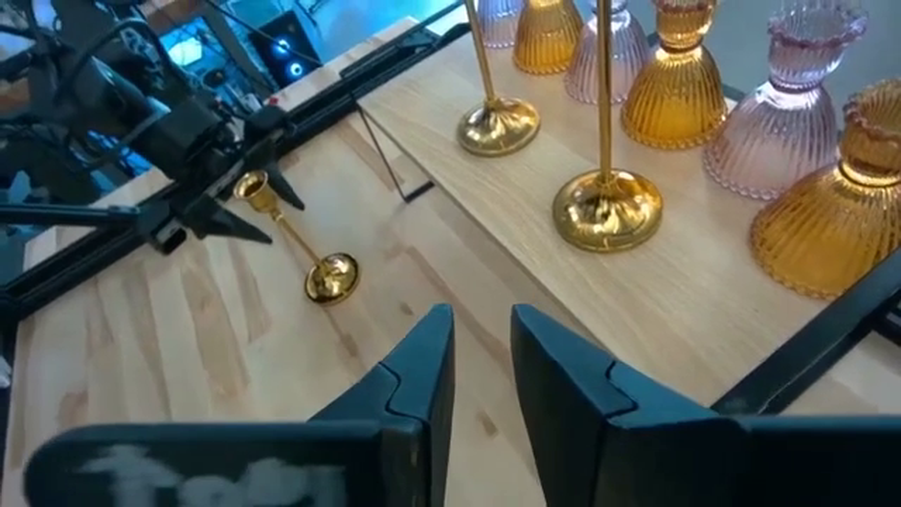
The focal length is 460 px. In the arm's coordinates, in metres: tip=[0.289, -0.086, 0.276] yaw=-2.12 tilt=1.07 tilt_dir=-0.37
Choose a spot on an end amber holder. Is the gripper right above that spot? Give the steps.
End amber holder: at (827, 231)
Where the gripper would land: below the picture
Error right in the picture ≈ 0.141 m
Error up in the picture ≈ 0.088 m
Picture right, in the arm's axes = (cos(yaw), sin(yaw)) = (cos(-2.12), sin(-2.12)) = (-0.522, -0.853)
Picture up, in the arm's axes = (-sin(yaw), cos(yaw)) = (0.853, -0.522)
Move = error right × picture right + error up × picture up = 0.141 × (-0.522, -0.853) + 0.088 × (0.853, -0.522) = (0.001, -0.166) m
Goal = tip + move = (0.289, -0.086) + (0.001, -0.166) = (0.290, -0.252) m
Distance to move = √(0.001² + (-0.166)²) = 0.166 m
Lined up (within 0.02 m)? 0.166 ≥ 0.02, so no
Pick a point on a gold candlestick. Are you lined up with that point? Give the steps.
Gold candlestick: at (608, 203)
Where the gripper would land: below the picture
Error right in the picture ≈ 0.052 m
Error up in the picture ≈ 0.143 m
Picture right, in the arm's axes = (cos(yaw), sin(yaw)) = (cos(-2.12), sin(-2.12)) = (-0.522, -0.853)
Picture up, in the arm's axes = (-sin(yaw), cos(yaw)) = (0.853, -0.522)
Move = error right × picture right + error up × picture up = 0.052 × (-0.522, -0.853) + 0.143 × (0.853, -0.522) = (0.095, -0.119) m
Goal = tip + move = (0.289, -0.086) + (0.095, -0.119) = (0.384, -0.205) m
Distance to move = √(0.095² + (-0.119)²) = 0.152 m
Lined up (within 0.02 m)? 0.152 ≥ 0.02, so no
